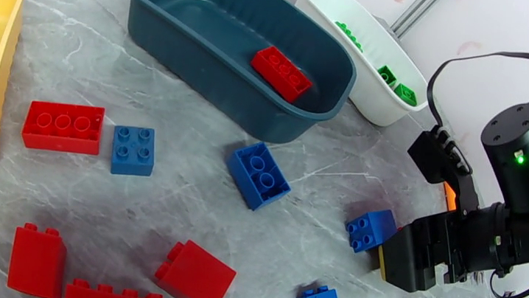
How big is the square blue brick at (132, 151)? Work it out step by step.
Actual size ≈ 3.7 cm
Endpoints: (131, 175), (135, 126)
Size in pixels = √((135 − 131)² + (175 − 126)²) = 49 px
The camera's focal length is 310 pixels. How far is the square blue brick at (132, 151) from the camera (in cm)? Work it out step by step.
Distance = focal length × actual size / size in pixels = 310 × 3.7 / 49 = 23.4 cm
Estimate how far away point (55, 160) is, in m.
0.203
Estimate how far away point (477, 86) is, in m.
0.518
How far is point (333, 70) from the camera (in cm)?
33.3
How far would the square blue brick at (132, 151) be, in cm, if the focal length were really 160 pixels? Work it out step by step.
Distance = focal length × actual size / size in pixels = 160 × 3.7 / 49 = 12.1 cm
